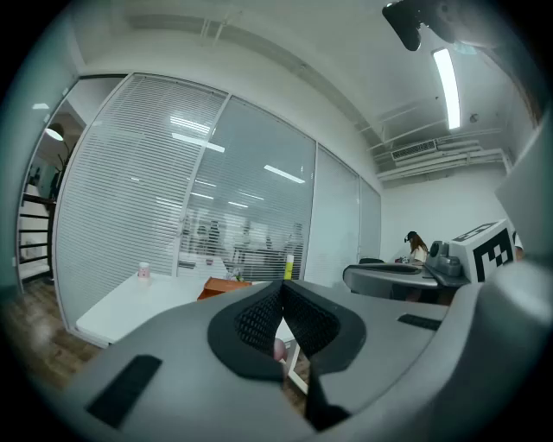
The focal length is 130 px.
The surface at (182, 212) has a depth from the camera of 73.2 centimetres.
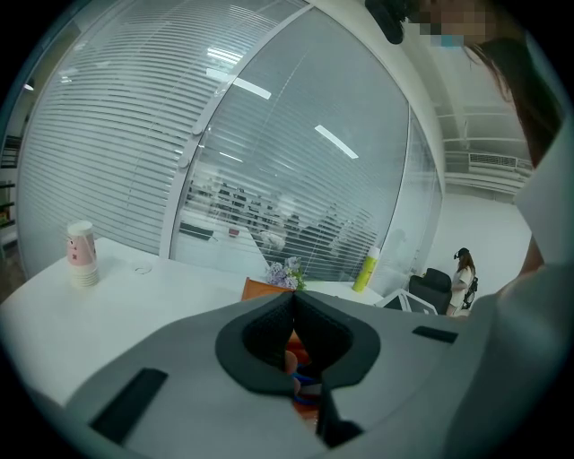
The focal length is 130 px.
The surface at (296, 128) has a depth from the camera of 41.1 centimetres.
